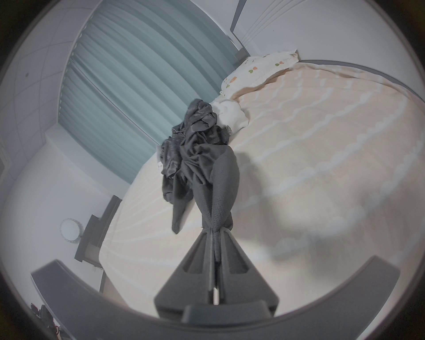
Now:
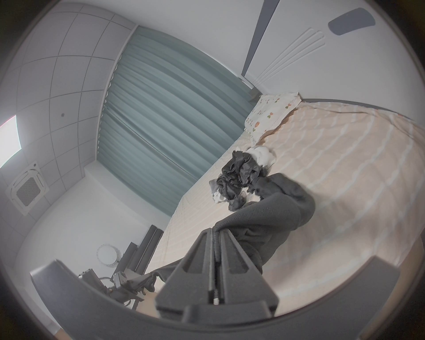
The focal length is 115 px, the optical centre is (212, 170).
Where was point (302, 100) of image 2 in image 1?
[300, 61]
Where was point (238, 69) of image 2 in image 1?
[227, 22]
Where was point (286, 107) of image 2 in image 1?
[276, 64]
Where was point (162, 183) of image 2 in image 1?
[124, 149]
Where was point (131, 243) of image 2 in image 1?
[92, 215]
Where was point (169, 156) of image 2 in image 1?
[132, 118]
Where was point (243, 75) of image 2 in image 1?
[232, 30]
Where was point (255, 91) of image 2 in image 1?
[242, 53]
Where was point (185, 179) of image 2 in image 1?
[149, 145]
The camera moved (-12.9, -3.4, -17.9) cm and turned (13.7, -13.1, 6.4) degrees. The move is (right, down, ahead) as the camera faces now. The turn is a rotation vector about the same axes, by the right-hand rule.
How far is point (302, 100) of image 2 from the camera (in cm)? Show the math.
In image 1: (300, 61)
Lens distortion: too large to triangulate
Estimated depth ≈ 49.9 cm
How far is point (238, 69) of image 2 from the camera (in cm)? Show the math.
In image 1: (227, 22)
Lens distortion: too large to triangulate
Estimated depth ≈ 94.5 cm
